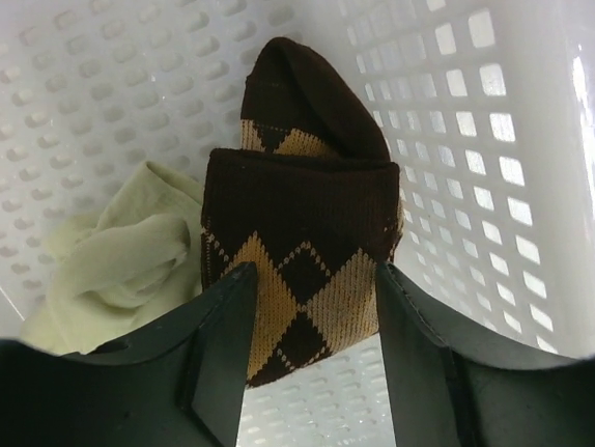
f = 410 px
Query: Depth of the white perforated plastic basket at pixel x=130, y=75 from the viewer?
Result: ~16.6 centimetres
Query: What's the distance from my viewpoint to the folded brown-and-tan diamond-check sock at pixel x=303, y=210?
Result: ~14.1 centimetres
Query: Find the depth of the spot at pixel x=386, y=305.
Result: ~12.6 centimetres
